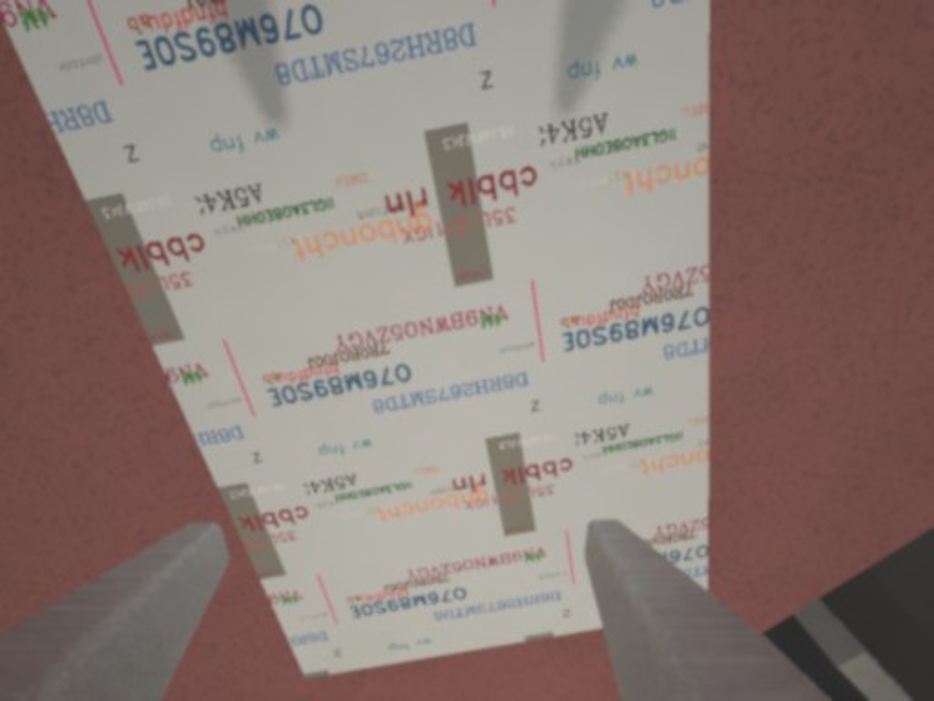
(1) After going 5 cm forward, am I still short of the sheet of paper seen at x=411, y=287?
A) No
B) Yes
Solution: B
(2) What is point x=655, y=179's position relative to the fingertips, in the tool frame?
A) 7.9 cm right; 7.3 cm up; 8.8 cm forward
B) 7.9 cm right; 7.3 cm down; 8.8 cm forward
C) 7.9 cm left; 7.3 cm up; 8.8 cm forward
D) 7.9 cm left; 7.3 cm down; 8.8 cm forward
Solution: A
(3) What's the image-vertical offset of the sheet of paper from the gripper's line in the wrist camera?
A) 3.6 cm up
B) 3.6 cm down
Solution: A
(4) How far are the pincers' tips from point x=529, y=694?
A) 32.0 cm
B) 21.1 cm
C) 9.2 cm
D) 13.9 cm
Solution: B
